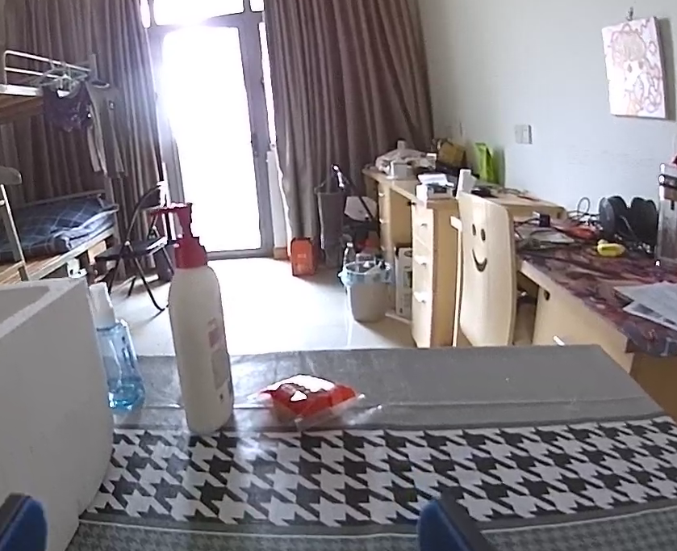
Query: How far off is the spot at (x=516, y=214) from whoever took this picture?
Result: The depth is 70.6 inches.
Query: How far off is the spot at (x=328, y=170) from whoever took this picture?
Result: The depth is 144.7 inches.
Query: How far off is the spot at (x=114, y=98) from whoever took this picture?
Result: The depth is 134.1 inches.
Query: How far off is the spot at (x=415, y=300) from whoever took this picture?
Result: The depth is 87.4 inches.
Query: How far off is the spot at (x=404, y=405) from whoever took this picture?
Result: The depth is 17.9 inches.
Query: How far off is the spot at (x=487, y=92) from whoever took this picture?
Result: The depth is 98.3 inches.
